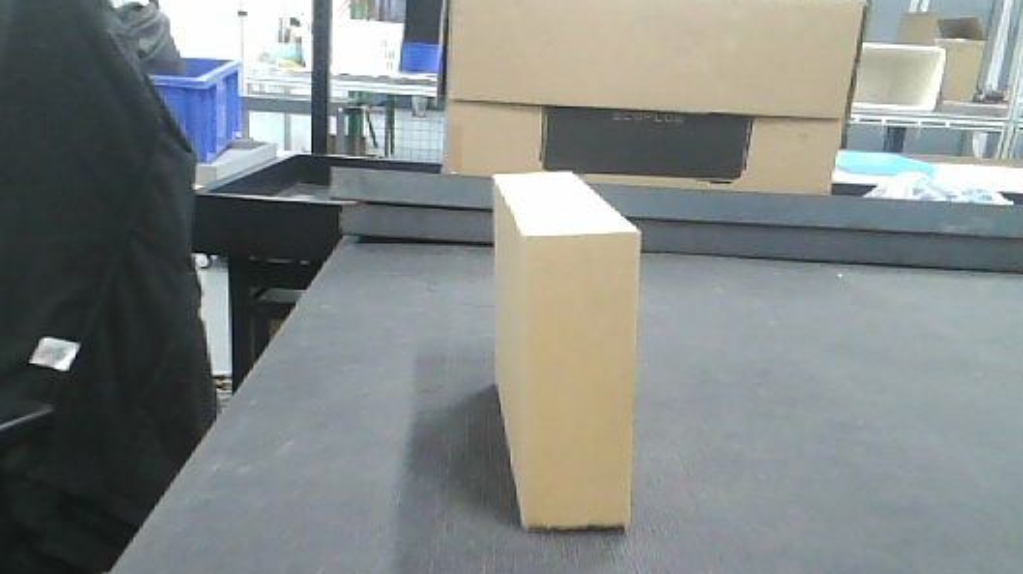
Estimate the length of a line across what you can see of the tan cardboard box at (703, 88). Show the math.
Physical size ~ 46.9 cm
Edges: (445, 76), (849, 96)
Apparent size = sqrt((849 - 445)**2 + (96 - 76)**2) = 404 px
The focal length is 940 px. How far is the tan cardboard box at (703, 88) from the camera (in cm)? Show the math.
Depth = focal length * physical size / apparent size = 940 * 46.9 / 404 = 109.1 cm
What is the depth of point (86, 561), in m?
1.04
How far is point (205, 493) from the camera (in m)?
0.52
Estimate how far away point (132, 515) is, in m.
1.04
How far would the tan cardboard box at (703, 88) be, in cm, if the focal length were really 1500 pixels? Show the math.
Depth = focal length * physical size / apparent size = 1500 * 46.9 / 404 = 174.1 cm
